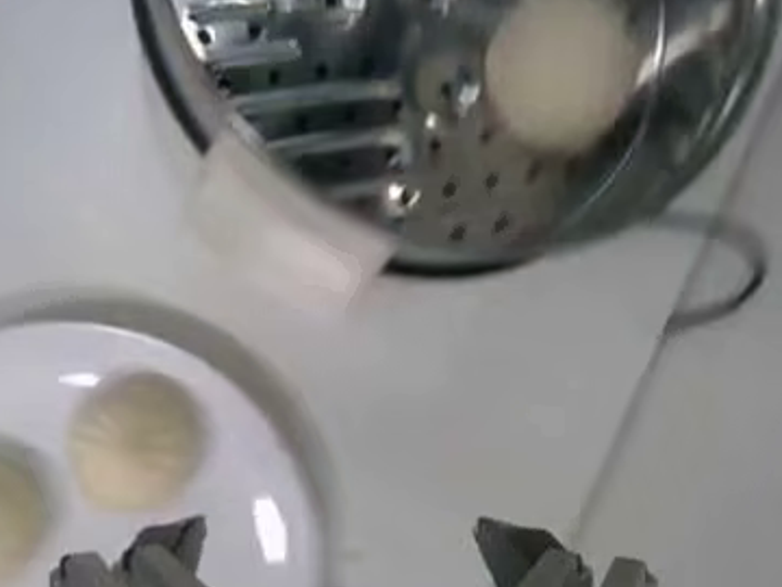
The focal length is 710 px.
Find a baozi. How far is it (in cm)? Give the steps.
Location: (135, 440)
Opposite edges: (136, 370), (136, 509)
Size in pixels = 509 - 370 = 139 px
Real size ~ 8.1 cm
Depth = focal length * real size / size in pixels = 710 * 8.1 / 139 = 41.4 cm
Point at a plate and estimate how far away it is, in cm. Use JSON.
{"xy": [44, 361], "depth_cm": 41.0}
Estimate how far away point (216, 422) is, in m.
0.415
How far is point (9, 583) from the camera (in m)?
0.399
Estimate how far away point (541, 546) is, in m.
0.190
